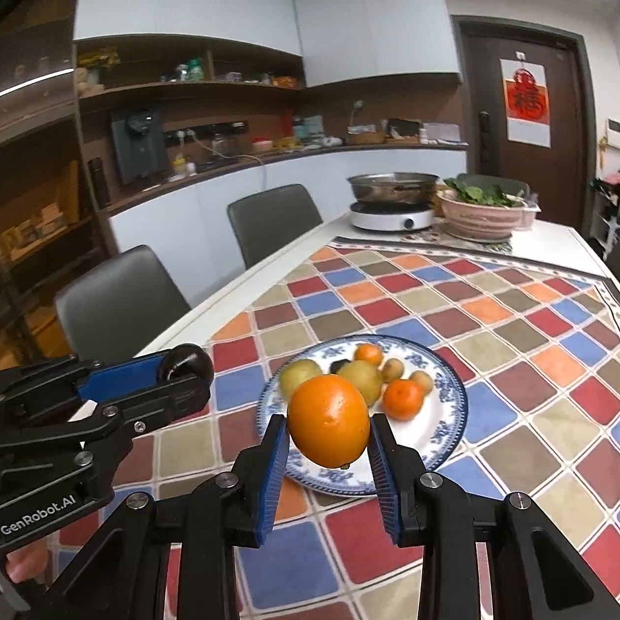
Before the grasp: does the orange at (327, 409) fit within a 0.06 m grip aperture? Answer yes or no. yes
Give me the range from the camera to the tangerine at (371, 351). about 0.346 m
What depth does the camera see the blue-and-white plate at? about 0.270 m
